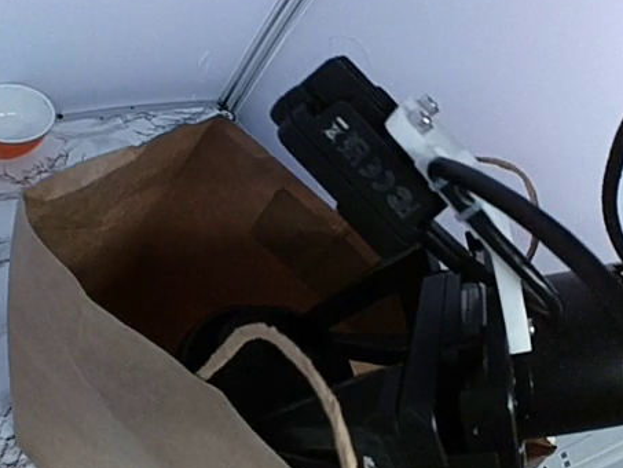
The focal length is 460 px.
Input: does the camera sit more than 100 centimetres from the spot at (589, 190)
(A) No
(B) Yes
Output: A
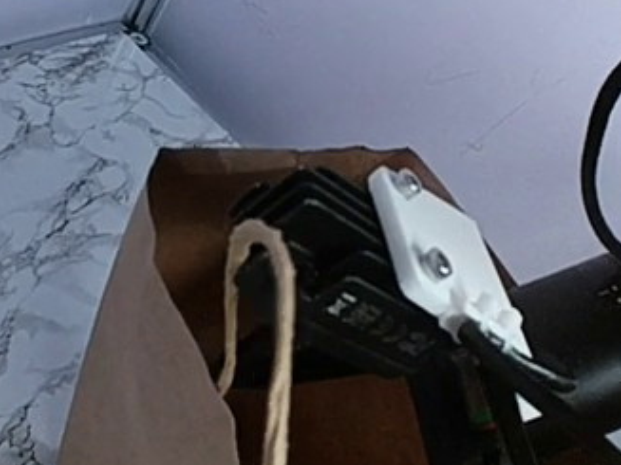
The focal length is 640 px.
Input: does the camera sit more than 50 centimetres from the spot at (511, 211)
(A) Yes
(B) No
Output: A
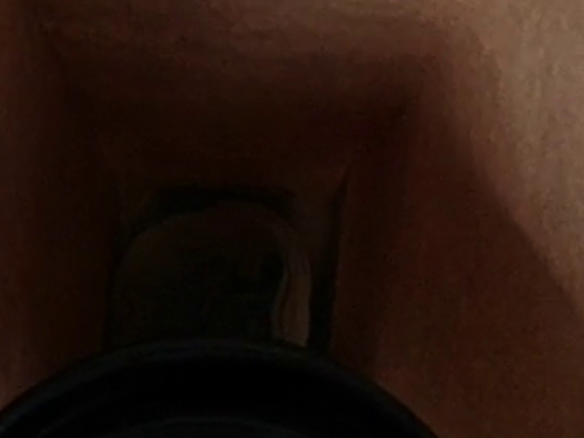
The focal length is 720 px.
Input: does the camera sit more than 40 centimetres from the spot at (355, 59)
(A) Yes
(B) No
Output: B
